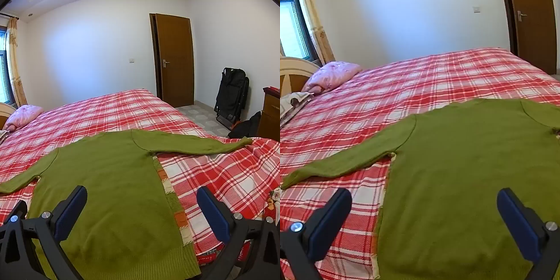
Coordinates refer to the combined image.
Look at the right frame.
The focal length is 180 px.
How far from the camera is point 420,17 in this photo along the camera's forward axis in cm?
189.2

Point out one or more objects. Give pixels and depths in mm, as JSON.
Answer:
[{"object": "red plaid bedspread", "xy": [376, 99], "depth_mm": 761}, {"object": "green sweater", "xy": [474, 172], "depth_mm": 313}]

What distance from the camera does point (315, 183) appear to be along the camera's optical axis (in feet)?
1.24

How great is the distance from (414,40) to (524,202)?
2360mm

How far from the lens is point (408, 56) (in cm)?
221.4

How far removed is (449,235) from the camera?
0.23 meters

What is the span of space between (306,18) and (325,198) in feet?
7.01

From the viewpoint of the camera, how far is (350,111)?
2.416 feet

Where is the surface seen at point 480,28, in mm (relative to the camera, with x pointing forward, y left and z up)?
(1913, -816, 1512)

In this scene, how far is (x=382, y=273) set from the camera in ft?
0.67

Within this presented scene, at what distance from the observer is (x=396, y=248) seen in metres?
0.23

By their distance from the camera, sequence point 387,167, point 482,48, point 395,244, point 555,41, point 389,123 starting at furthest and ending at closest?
point 555,41 → point 482,48 → point 389,123 → point 387,167 → point 395,244

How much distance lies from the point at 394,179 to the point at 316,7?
246.5 centimetres

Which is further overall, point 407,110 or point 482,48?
point 482,48

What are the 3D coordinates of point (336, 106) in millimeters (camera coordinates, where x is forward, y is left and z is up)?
(835, 444, 175)

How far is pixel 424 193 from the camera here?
303 mm

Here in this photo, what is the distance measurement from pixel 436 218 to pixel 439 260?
0.235ft

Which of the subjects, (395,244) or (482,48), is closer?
(395,244)
